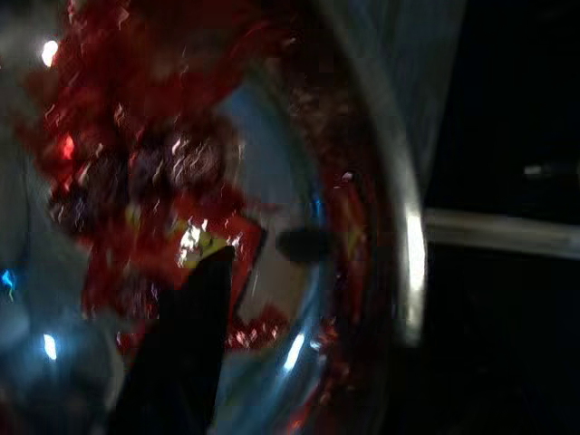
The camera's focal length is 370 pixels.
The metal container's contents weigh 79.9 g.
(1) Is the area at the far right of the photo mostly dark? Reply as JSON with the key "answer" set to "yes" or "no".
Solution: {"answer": "yes"}
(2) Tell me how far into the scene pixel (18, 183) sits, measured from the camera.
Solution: 0.135 m
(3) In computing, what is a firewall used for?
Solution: A firewall monitors network traffic and blocks connections that its rules don't allow.
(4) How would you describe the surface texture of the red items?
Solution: Shiny and crinkled
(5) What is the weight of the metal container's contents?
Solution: 79.9 g
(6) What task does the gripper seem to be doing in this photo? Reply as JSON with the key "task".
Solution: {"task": "reaching into a metal container to pick up a wrapped item"}
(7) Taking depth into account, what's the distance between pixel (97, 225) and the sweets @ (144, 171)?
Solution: 0.031 m
